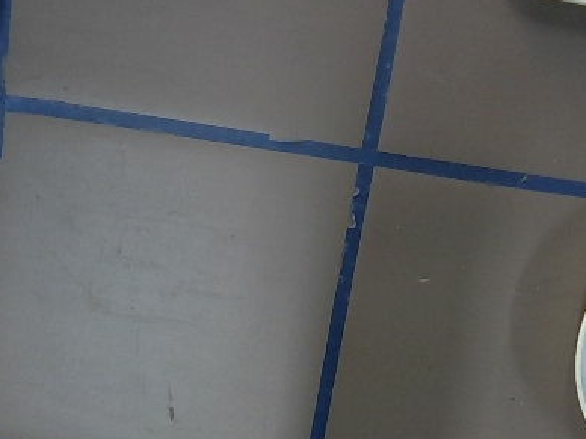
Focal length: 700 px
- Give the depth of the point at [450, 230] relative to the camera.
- roughly 46.4 centimeters
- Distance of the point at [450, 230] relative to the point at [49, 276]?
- roughly 27.0 centimeters
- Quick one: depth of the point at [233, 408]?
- roughly 47.7 centimeters
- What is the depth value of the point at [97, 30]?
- roughly 45.0 centimeters
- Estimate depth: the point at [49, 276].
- roughly 46.7 centimeters
